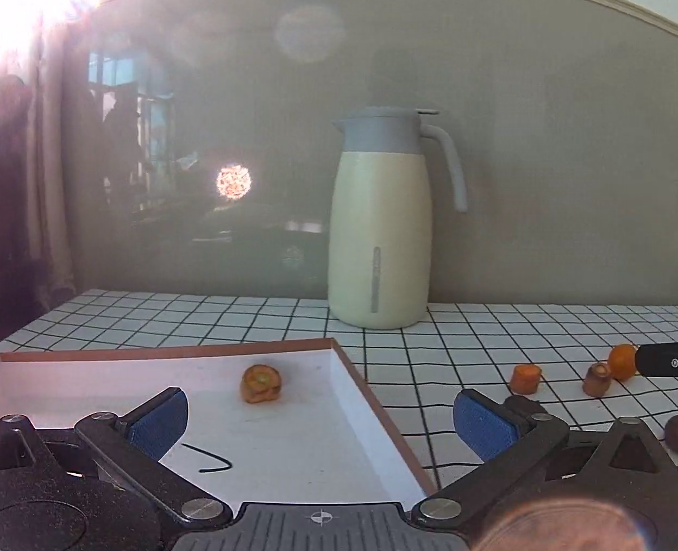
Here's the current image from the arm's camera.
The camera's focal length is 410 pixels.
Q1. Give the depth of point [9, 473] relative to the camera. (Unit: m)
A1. 0.053

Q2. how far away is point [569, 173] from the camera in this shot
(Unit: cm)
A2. 57.0

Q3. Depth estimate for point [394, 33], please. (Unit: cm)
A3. 53.6

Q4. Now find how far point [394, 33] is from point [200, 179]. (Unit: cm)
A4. 37.6

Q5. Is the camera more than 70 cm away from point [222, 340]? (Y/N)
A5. N

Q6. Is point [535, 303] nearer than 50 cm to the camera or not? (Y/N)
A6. N

